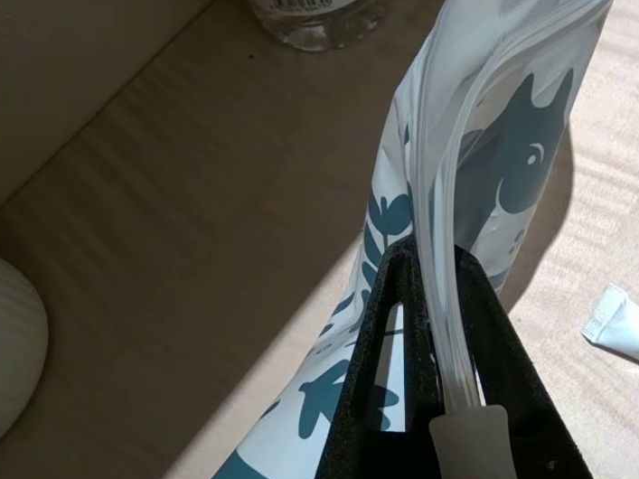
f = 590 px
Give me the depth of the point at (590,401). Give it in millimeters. 176 mm.
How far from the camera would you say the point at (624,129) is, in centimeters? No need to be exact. The point at (624,129) sits about 22 cm away.
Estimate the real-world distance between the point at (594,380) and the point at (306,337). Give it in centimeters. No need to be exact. Close to 10 cm.
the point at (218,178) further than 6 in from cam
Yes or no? yes
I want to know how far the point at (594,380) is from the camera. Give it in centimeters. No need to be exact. Approximately 18 cm.
